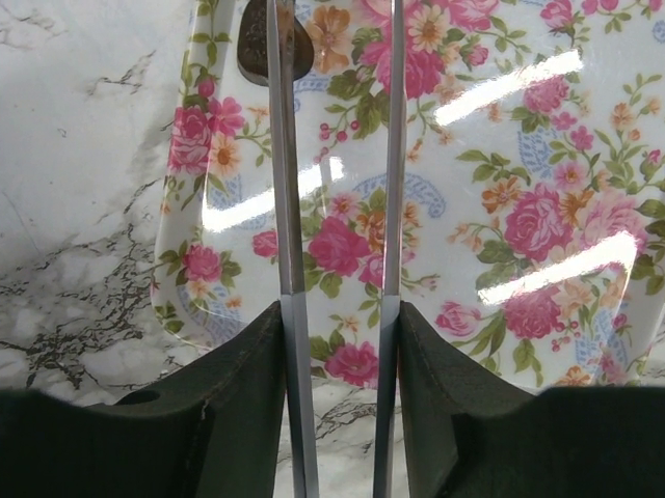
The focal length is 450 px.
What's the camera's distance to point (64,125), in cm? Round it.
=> around 20cm
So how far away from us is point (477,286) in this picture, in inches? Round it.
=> around 8in
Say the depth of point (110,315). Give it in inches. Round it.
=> around 9in
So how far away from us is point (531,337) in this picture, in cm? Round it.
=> around 20cm
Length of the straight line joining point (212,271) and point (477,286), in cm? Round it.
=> around 12cm
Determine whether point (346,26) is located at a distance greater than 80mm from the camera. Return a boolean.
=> true
